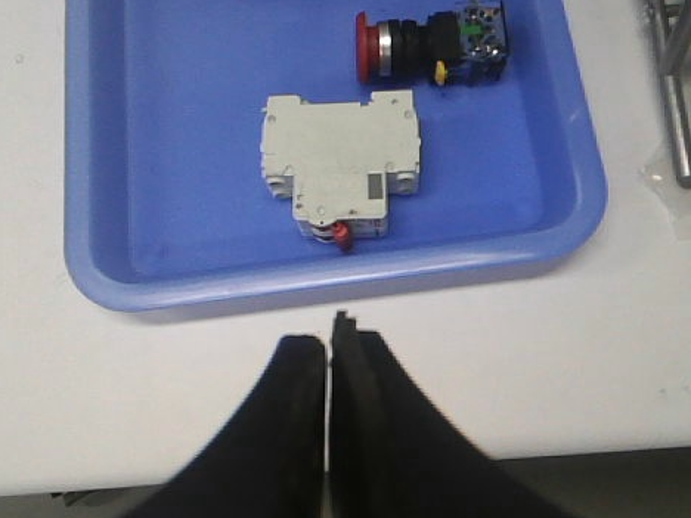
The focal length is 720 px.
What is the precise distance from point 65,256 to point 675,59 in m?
0.314

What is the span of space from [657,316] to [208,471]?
1.054 ft

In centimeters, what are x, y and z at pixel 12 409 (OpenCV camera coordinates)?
(-16.7, 7.5, 36.7)

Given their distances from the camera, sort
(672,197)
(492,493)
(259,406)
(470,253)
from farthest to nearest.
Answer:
(672,197), (470,253), (259,406), (492,493)

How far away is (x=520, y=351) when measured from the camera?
13.94 inches

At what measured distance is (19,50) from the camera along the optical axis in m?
0.419

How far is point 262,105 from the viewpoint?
39.5 cm

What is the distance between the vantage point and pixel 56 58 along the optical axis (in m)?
0.416

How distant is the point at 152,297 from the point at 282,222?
7.7cm

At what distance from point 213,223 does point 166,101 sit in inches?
3.10

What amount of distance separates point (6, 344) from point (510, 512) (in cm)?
36.2

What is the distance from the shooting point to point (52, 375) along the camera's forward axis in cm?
37.0

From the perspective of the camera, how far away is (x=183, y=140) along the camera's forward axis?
1.287 ft

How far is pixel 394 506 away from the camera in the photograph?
7.1 cm

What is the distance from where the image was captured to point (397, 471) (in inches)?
2.95

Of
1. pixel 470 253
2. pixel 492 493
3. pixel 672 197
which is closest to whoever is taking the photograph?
pixel 492 493

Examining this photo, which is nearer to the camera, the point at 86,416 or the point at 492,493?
the point at 492,493

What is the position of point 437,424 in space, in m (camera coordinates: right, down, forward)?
(0.011, 0.019, 0.087)

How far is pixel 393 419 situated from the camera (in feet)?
0.288

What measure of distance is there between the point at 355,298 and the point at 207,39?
17.4 cm

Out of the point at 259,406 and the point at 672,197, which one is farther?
the point at 672,197

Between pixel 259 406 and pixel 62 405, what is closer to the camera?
pixel 259 406

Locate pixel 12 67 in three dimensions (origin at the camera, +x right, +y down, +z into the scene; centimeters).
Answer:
(-19.5, -11.3, 41.6)
